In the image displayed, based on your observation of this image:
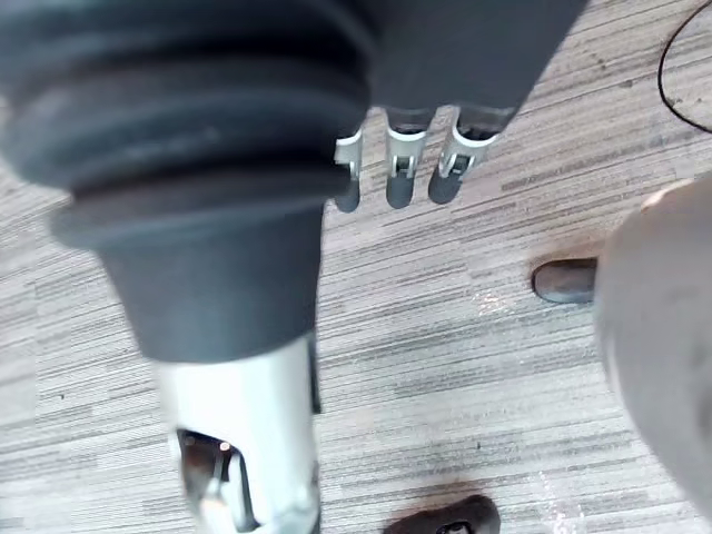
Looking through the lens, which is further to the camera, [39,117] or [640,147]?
[640,147]

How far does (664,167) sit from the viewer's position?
1.606ft

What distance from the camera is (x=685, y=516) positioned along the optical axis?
1.462 feet

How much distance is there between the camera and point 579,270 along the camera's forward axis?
48.3 centimetres

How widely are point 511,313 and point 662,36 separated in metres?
0.502

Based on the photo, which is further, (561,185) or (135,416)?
(135,416)

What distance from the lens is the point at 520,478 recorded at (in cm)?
50.3

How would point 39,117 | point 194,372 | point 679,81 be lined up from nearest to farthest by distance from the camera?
point 39,117 < point 194,372 < point 679,81

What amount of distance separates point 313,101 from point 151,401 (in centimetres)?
78.9

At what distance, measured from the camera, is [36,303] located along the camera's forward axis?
2.601 ft

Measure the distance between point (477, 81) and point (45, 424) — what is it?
1029 mm

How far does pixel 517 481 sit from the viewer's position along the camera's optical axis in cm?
50.3

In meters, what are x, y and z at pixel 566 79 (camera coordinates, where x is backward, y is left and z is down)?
(-0.540, -0.357, -0.327)

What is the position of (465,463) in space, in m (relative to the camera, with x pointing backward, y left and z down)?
(-0.524, -0.185, 0.287)

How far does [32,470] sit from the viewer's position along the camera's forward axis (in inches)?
28.30

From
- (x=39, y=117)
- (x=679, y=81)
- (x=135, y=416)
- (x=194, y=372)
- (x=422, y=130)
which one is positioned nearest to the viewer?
(x=39, y=117)

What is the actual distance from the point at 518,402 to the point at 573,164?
38.3 centimetres

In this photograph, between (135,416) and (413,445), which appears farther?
(135,416)

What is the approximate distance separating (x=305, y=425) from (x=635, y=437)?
0.619m

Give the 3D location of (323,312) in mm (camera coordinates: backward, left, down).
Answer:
(-609, 44, 58)

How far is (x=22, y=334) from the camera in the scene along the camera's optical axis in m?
0.787

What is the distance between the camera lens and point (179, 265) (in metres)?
0.049

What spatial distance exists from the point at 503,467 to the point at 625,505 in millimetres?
168
